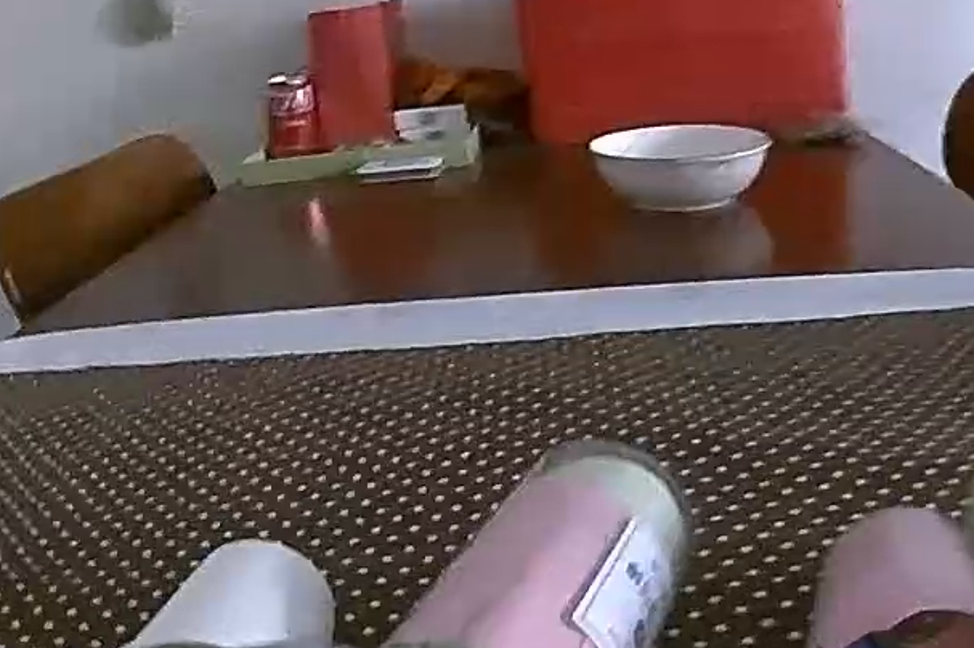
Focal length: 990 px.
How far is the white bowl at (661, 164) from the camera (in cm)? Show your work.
Actual size ≈ 14.7 cm
Edge pixels: (599, 168), (761, 168)
Apparent size = 761 - 599 = 162 px
Depth = focal length · actual size / apparent size = 990 · 14.7 / 162 = 89.8 cm
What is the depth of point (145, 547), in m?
0.434
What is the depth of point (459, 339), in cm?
62.6
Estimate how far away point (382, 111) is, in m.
1.290
